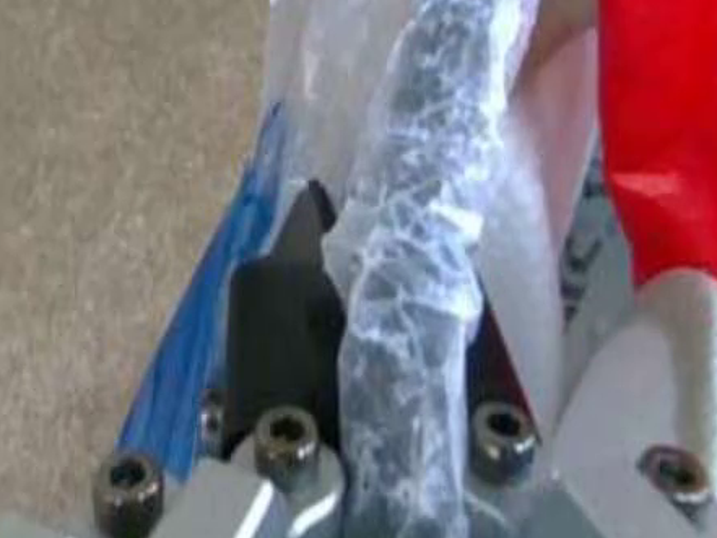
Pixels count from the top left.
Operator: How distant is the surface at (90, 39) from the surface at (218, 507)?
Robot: Roughly 0.466 m in a straight line.
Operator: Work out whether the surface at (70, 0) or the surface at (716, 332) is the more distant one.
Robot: I'd go with the surface at (70, 0).
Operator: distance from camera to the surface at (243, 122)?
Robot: About 0.514 m.
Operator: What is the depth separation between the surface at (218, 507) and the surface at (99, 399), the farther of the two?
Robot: 0.332 m.
